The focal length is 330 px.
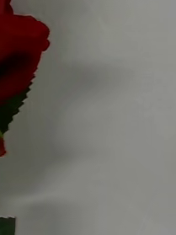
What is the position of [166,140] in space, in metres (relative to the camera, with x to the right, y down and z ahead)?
(0.036, 0.010, 0.152)

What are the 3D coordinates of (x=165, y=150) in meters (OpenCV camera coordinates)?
(0.036, 0.015, 0.153)

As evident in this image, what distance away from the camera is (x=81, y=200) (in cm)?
16.0

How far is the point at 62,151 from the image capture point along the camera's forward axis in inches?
6.03

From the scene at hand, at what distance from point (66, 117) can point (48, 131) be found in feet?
0.04

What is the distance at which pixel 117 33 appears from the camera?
140 mm

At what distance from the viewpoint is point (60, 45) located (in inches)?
5.55

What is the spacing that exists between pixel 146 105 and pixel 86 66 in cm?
3.2

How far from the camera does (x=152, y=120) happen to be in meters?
0.15

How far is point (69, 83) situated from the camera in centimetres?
14.5

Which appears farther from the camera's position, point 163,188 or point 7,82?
point 163,188

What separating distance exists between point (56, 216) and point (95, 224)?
20 mm

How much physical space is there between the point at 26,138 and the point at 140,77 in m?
0.06

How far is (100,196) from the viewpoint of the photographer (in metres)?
0.16

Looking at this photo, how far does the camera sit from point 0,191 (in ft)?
0.52

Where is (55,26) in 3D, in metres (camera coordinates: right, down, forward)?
(-0.014, -0.038, 0.139)

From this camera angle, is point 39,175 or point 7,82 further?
point 39,175

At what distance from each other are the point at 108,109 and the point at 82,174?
0.03m

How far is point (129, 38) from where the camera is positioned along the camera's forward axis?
0.460ft
